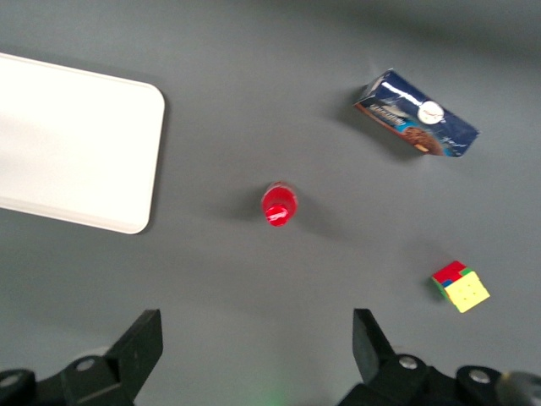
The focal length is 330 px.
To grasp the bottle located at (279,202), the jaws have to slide right.
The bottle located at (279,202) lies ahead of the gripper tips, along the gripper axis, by 0.274 m.
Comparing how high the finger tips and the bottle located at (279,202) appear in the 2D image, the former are lower.
